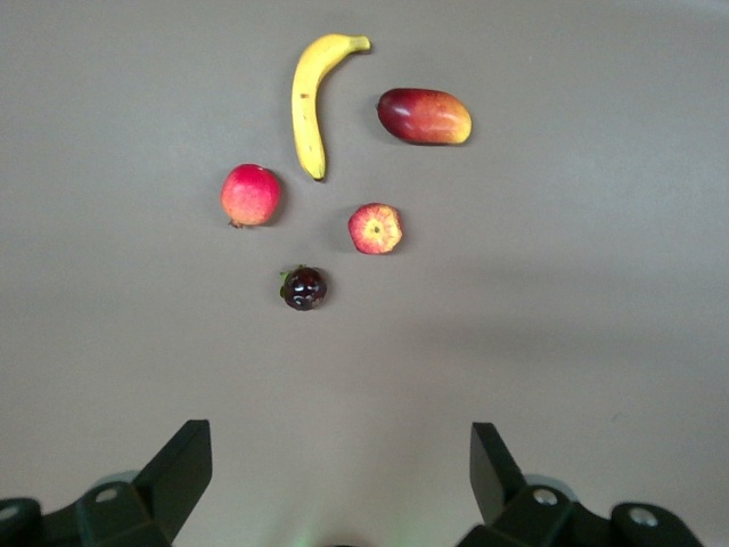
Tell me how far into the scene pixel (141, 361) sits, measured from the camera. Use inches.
26
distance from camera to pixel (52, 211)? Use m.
0.64
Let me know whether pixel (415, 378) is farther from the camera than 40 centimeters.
Yes.
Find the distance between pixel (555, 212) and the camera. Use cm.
61
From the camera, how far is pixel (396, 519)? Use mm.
700
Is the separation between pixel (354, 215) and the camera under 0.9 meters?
Yes.
